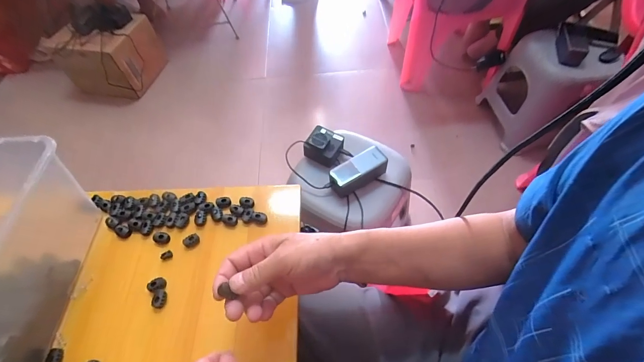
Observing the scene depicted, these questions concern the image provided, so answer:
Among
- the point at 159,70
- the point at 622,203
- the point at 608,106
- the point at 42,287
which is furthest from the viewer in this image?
the point at 159,70

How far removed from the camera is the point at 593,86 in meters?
0.91

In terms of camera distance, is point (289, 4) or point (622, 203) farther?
point (289, 4)

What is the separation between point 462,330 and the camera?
43.3cm

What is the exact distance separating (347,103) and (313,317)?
120.7cm

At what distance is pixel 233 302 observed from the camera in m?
0.31

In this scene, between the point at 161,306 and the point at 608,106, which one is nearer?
the point at 161,306

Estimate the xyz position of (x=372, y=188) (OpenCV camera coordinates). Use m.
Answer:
(0.115, 0.018, 0.722)

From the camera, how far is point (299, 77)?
4.436 feet

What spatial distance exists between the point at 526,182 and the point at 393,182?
22.00 inches

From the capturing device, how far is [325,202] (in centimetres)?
70.4

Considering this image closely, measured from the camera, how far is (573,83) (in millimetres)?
925

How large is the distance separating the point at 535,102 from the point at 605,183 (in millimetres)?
909

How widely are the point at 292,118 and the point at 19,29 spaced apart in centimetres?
132.0

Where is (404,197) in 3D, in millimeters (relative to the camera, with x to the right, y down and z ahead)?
(191, 38, 729)

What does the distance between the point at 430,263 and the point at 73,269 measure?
1.507 feet

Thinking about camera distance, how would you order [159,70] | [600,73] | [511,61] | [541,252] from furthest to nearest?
[159,70] > [511,61] > [600,73] > [541,252]

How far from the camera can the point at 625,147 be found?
0.737 feet

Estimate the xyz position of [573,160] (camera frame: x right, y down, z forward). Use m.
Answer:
(0.224, -0.019, 0.280)

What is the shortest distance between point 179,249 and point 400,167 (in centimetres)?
49.6

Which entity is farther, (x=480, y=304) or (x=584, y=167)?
(x=480, y=304)

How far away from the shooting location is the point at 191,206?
1.552 ft

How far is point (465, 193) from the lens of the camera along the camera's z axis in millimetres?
1093
